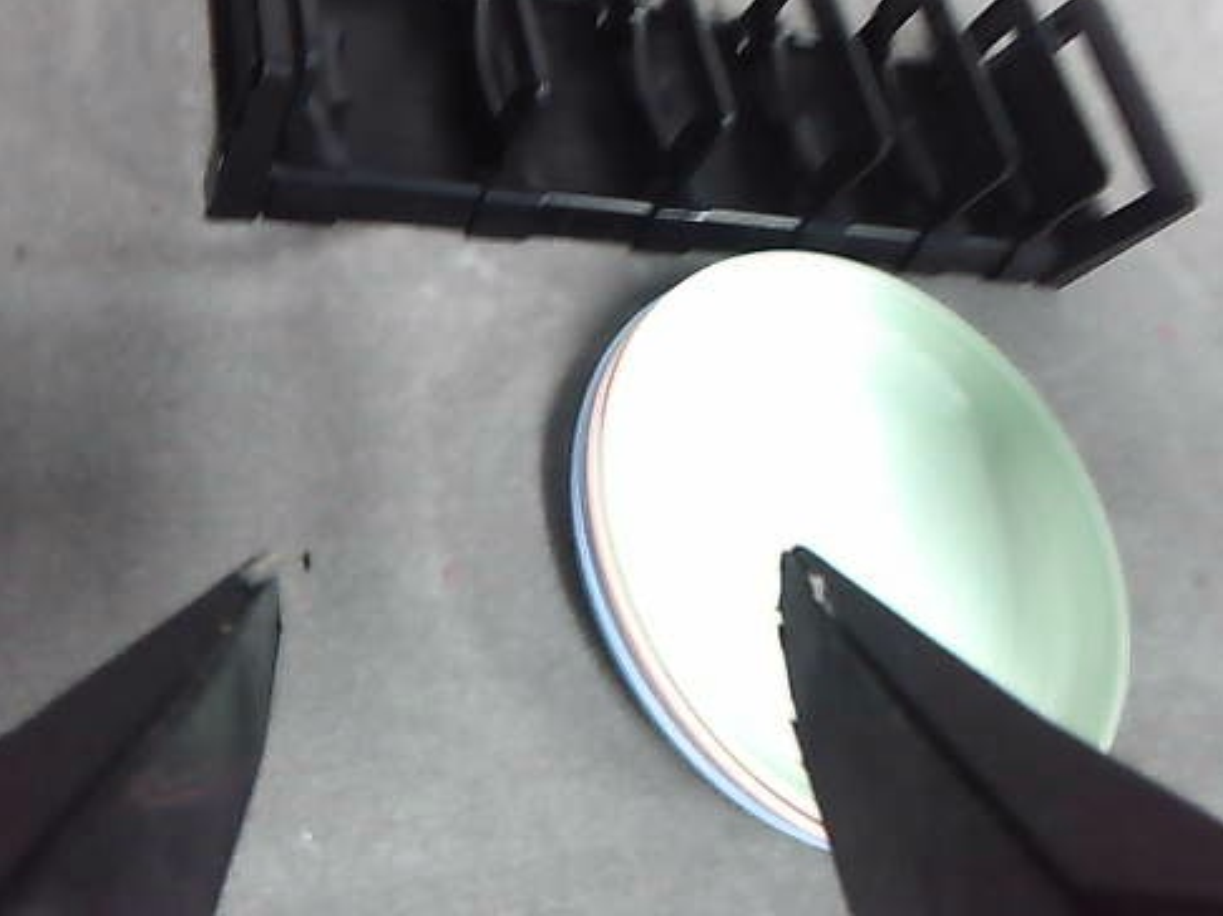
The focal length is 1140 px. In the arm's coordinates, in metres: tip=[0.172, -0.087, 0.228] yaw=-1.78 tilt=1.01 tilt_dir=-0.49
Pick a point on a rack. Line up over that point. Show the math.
Rack: pixel (449, 91)
Spot straight below the gripper: (190, 868)
Offset right in the image ≈ 0.047 m
Offset up in the image ≈ 0.259 m
Image right, in the arm's axes = (cos(yaw), sin(yaw)) = (cos(-1.78), sin(-1.78)) = (-0.208, -0.978)
Image up, in the arm's axes = (-sin(yaw), cos(yaw)) = (0.978, -0.208)
Move = offset right × image right + offset up × image up = 0.047 × (-0.208, -0.978) + 0.259 × (0.978, -0.208) = (0.244, -0.100) m
New position = tip + move = (0.172, -0.087) + (0.244, -0.100) = (0.416, -0.187) m
Length of the move = √(0.244² + (-0.100)²) = 0.264 m
Lined up to begin with (within 0.02 m)? 0.264 ≥ 0.02, so no
